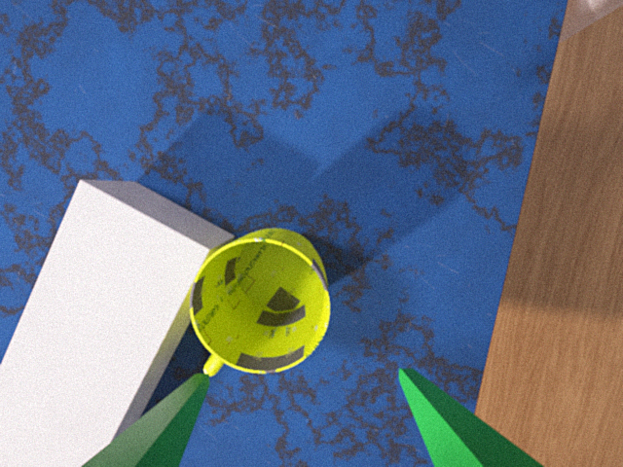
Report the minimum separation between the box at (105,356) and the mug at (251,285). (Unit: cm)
0.7
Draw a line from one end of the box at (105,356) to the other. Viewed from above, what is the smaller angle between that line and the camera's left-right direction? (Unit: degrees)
61
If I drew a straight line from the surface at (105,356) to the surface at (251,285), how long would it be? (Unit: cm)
12.4
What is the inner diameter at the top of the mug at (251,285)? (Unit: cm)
8.7
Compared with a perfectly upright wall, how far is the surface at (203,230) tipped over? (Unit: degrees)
0
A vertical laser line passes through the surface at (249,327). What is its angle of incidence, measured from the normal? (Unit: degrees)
87
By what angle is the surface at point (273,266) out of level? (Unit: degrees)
0
